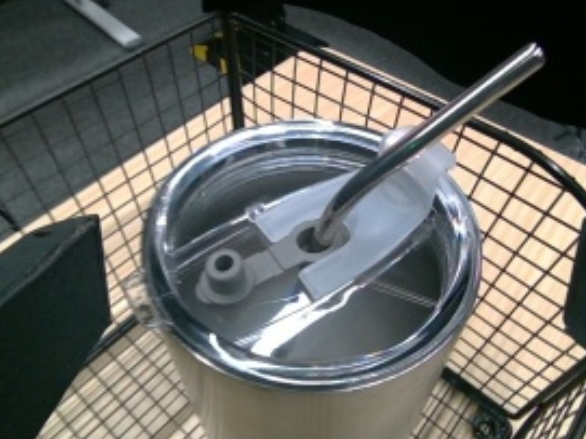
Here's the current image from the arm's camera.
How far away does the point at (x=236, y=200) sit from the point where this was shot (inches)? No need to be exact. 5
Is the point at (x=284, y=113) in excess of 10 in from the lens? Yes.
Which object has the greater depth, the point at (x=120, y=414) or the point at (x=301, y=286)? point at (x=120, y=414)
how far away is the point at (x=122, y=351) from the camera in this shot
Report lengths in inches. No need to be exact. 11
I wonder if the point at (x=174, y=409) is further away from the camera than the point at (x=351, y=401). Yes.
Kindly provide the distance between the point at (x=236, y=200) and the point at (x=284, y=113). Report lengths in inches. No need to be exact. 12
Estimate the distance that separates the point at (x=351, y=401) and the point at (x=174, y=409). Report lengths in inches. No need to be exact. 8
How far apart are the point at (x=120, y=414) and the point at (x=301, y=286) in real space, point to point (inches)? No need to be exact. 8
